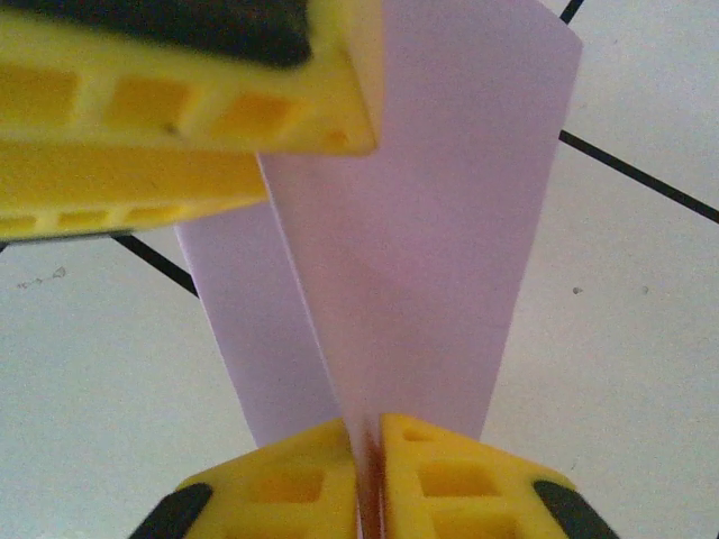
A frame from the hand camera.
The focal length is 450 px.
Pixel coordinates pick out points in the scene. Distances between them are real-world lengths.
Prompt: Now find how far pixel (124, 199) is from pixel (310, 473).
Response: approx. 5.1 cm

Prompt: Find the distance between pixel (310, 473) and the camera.
Response: approx. 6.9 cm

Prompt: Based on this photo, what's the distance between pixel (244, 414) and pixel (511, 299)?
Response: approx. 7.7 cm

Prompt: how far away is pixel (411, 84) from the camera in this shot
Response: approx. 14.2 cm

